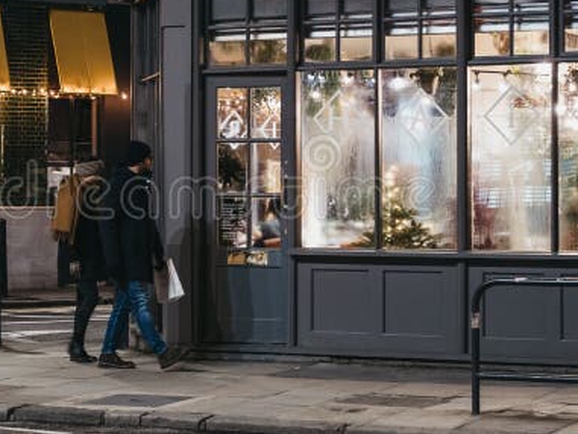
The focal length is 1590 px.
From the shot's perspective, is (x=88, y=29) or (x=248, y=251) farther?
(x=88, y=29)

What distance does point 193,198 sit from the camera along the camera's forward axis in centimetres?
1527

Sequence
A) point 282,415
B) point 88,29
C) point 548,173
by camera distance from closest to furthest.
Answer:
point 282,415
point 548,173
point 88,29

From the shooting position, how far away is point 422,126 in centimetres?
1467

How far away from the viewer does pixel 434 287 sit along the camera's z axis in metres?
14.4

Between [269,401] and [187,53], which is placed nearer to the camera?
[269,401]

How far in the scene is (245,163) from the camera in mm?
15252

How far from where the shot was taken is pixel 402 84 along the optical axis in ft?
48.2

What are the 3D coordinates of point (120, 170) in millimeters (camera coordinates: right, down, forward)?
(-1530, -420, 14414)

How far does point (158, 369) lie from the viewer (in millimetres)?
14412

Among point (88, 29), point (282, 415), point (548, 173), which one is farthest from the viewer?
point (88, 29)

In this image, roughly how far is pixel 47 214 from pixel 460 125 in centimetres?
1331

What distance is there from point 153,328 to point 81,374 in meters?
0.76

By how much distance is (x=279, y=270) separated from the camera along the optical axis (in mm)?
15120

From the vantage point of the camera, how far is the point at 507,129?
14.4m

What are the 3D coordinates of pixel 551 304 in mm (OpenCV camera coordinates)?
(2288, 760, 14014)

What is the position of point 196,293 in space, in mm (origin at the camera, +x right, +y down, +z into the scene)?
(-888, 734, 15259)

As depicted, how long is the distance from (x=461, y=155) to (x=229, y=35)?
2578 millimetres

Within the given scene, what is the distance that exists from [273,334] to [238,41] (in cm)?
282

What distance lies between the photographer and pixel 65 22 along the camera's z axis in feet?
90.1

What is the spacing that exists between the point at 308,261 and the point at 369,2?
8.15 ft

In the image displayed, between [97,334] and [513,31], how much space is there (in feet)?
20.9

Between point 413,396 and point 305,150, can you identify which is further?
point 305,150
